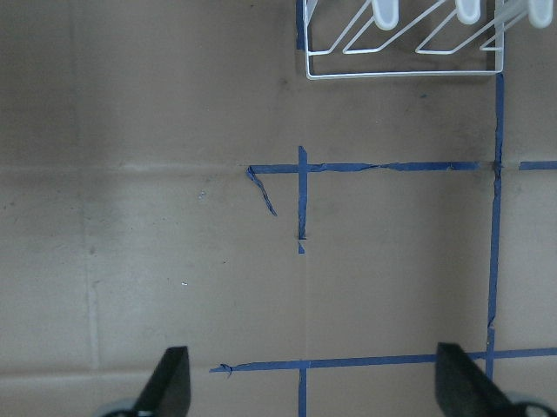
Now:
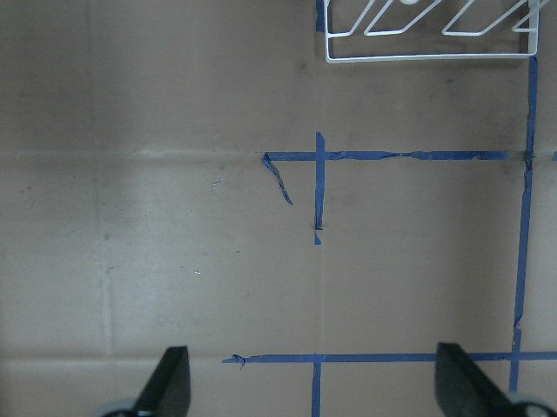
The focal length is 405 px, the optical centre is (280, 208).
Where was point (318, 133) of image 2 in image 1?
[300, 146]
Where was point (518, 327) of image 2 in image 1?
[491, 327]
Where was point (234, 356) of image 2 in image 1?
[221, 365]
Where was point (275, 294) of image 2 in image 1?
[261, 303]
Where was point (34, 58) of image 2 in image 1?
[17, 74]
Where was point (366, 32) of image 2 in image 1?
[345, 50]
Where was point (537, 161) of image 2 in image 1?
[505, 170]
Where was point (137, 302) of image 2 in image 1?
[123, 315]
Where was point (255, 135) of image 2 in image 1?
[239, 148]
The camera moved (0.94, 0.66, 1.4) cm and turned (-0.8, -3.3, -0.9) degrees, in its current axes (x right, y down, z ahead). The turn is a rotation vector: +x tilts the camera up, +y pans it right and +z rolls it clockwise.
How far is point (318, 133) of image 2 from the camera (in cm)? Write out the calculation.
Same point in image 1: (300, 146)
Lens distortion: small
Corrected for the turn = (300, 146) rotated by (0.8, 3.3, 0.9) degrees = (325, 140)
Parallax in x = 325 - 318 = 7 px, too small to triangulate
Depth by eye ≈ 45.7 cm
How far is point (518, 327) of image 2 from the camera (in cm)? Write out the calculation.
Same point in image 1: (491, 327)
Lens distortion: small
Corrected for the turn = (491, 327) rotated by (0.8, 3.3, 0.9) degrees = (519, 328)
Parallax in x = 519 - 518 = 1 px, too small to triangulate
Depth by eye ≈ 48.5 cm
